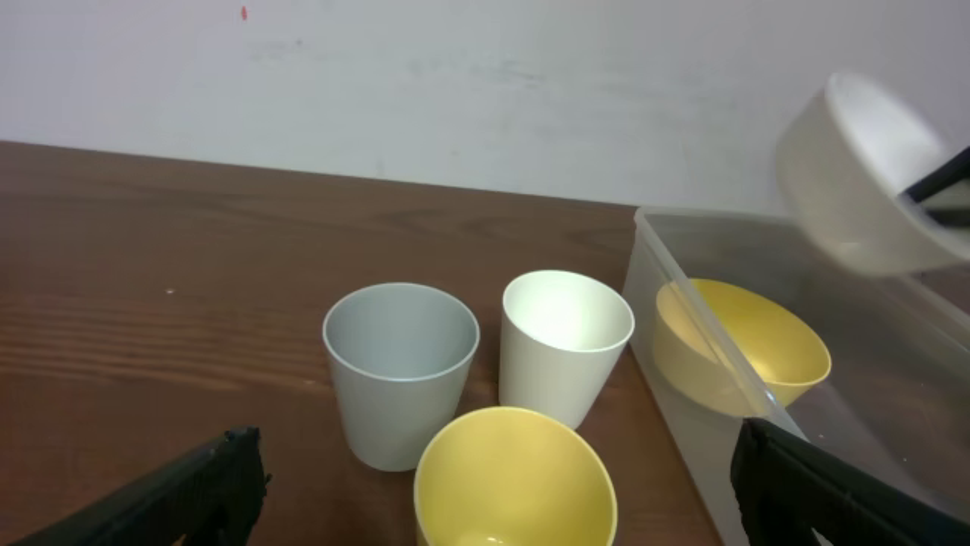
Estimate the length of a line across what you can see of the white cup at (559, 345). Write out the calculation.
True span ≈ 6.3 cm
Endpoints: (502, 326), (613, 363)
Span in pixels = √((613 - 502)² + (363 - 326)²) = 117 px
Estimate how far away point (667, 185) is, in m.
0.611
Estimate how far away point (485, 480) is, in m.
0.224
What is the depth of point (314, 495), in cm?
25.6
